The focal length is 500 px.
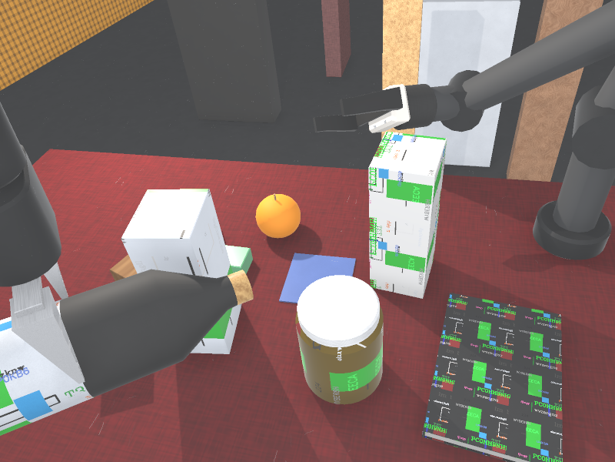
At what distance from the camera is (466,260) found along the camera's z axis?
2.182 feet

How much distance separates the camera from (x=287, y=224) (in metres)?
0.696

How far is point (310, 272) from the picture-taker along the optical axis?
0.672 metres

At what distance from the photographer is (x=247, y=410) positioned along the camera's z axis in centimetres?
53.5

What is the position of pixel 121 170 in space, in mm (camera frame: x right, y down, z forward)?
(-338, -109, 903)

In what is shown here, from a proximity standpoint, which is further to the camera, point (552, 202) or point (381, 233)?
point (552, 202)

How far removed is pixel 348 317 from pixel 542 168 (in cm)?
187.8

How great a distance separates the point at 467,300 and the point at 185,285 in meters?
0.342

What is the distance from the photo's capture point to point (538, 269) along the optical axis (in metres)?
0.642

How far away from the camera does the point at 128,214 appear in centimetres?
80.6

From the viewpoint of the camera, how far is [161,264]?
49.2cm

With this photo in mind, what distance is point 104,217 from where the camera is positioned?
0.806m

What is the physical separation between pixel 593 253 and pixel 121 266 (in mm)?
602

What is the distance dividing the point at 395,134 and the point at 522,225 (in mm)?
270

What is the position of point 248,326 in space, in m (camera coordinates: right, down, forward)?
(-0.073, 0.118, 0.618)

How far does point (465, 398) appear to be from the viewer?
508mm

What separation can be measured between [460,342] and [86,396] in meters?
0.382

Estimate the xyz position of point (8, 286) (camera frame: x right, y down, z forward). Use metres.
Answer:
(-0.187, 0.034, 0.312)

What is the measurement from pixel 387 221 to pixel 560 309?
23.8cm

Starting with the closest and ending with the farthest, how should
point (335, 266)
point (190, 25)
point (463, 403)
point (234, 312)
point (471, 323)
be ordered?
1. point (463, 403)
2. point (471, 323)
3. point (234, 312)
4. point (335, 266)
5. point (190, 25)

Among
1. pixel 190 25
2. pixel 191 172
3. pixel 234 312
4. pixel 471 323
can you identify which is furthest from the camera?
pixel 190 25

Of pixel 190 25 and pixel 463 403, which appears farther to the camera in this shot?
pixel 190 25

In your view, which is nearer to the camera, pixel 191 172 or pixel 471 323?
pixel 471 323
